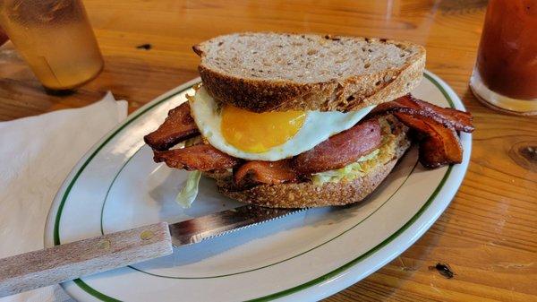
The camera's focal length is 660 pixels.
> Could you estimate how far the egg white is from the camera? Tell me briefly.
37.6 cm from the camera.
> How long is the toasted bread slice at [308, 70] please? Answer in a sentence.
I'd guess 13.1 cm.
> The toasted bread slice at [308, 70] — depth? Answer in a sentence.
Its depth is about 38.7 cm.
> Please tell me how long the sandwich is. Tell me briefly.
Maybe 18.8 cm.
